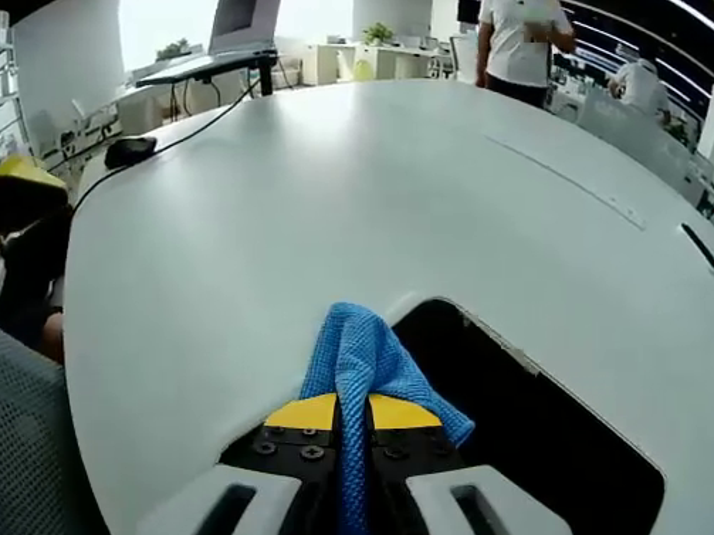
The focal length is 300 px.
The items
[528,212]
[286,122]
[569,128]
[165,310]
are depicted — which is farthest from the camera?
[569,128]

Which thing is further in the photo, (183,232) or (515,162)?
(515,162)

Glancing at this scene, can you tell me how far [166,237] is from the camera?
21.1 centimetres

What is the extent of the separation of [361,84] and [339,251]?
68.5cm

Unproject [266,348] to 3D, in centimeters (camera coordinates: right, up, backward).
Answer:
(-4.8, -4.4, -14.9)

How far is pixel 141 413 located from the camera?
111 mm

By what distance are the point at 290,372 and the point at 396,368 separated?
2.15 inches

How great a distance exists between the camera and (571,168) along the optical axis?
381 mm

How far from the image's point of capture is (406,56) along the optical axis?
327.5cm

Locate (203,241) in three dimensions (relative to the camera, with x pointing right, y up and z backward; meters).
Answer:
(-0.119, 0.019, -0.208)

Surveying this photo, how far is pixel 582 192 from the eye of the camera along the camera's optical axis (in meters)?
0.32

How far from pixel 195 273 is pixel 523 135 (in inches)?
22.84

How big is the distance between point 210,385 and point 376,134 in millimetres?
369

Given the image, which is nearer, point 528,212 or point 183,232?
point 183,232

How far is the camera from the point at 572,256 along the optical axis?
8.54 inches

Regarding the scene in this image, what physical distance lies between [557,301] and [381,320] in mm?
139

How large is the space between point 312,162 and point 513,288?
0.777 ft

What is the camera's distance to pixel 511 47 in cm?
110.3

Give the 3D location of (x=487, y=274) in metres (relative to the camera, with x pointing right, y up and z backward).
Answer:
(0.092, -0.005, -0.196)

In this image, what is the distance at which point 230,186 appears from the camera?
0.27m

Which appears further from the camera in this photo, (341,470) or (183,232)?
(183,232)

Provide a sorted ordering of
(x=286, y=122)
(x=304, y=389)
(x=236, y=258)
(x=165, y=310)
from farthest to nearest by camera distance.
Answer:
(x=286, y=122), (x=236, y=258), (x=165, y=310), (x=304, y=389)

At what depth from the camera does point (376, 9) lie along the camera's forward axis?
3.94 metres
